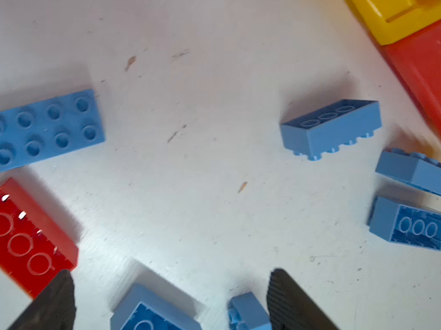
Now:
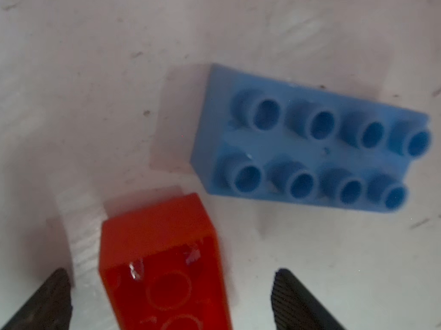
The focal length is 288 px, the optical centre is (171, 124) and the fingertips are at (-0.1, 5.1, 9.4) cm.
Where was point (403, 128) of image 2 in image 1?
[72, 101]
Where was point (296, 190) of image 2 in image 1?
[31, 152]
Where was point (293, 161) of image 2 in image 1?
[20, 140]
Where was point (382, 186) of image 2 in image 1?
[78, 131]
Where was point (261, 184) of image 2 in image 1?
[12, 157]
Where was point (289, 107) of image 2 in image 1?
[5, 119]
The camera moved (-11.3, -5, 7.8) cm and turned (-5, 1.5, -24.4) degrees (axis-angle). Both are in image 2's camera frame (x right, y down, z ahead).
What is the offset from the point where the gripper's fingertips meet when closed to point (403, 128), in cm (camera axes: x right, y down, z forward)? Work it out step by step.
In image 1: (72, 101)
Lens distortion: small
Corrected for the turn = (72, 101) rotated by (5, -1.5, 24.4) degrees = (86, 34)
Shift in x = 86 - 403 = -317 px
Pixels from centre = 86 - 171 = -85 px
Depth = (focal length × move right - pixels from centre × move ahead) / shift = (288 × (-11.3) - (-85) × 7.8) / (-317) = (-3254.4 - (-663)) / (-317) = -2591.4 / (-317) = 8.2 cm
Right of the camera = (x - centre x) × depth / focal length = (403 - 171) × 8.2 / 288 = 6.6 cm
Down from the camera = (y - centre y) × depth / focal length = (128 - 124) × 8.2 / 288 = 0.1 cm
Offset = (right, down, depth) - fingertips = (6.6, 0.1, 8.2) - (-0.1, 5.1, 9.4) = (6.7, -5.0, -1.2) cm
Between the fingers? no
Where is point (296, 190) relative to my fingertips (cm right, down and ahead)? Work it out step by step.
In image 1: (31, 152)
Lens distortion: small
Corrected for the turn = (31, 152) rotated by (5, -1.5, 24.4) degrees = (27, 65)
Shift in x = 27 - 296 = -269 px
Pixels from centre = 27 - 171 = -144 px
Depth = (focal length × move right - pixels from centre × move ahead) / shift = (288 × (-11.3) - (-144) × 7.8) / (-269) = (-3254.4 - (-1123.2)) / (-269) = -2131.2 / (-269) = 7.9 cm
Right of the camera = (x - centre x) × depth / focal length = (296 - 171) × 7.9 / 288 = 3.4 cm
Down from the camera = (y - centre y) × depth / focal length = (190 - 124) × 7.9 / 288 = 1.8 cm
Offset = (right, down, depth) - fingertips = (3.4, 1.8, 7.9) - (-0.1, 5.1, 9.4) = (3.5, -3.3, -1.5) cm
Between the fingers? no
